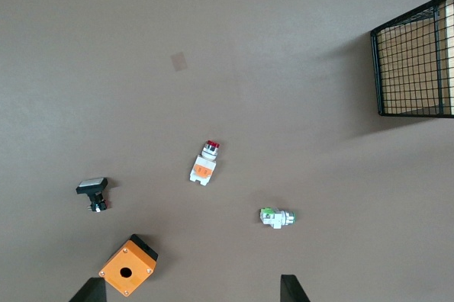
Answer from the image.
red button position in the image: column 205, row 162
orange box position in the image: column 127, row 266
